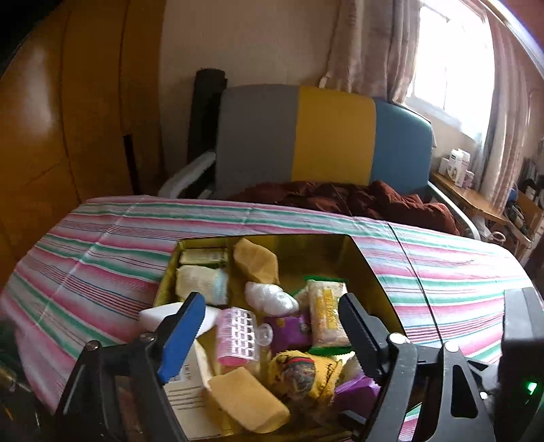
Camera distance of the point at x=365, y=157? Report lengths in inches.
Approximately 33.8 in
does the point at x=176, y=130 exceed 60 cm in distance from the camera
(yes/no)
Yes
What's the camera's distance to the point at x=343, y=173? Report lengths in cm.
Approximately 90.2 cm
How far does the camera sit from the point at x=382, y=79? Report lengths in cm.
Approximately 74.1 cm
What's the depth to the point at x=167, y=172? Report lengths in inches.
Approximately 50.8 in
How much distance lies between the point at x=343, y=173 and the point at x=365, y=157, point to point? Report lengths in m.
Approximately 0.136 m
